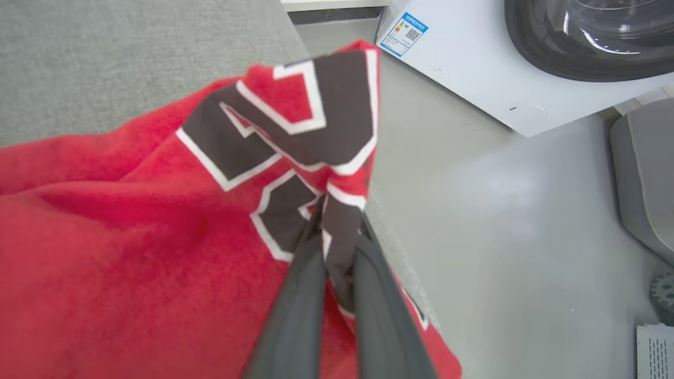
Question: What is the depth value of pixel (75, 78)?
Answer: around 0.107 meters

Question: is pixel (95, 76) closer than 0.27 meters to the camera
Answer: yes

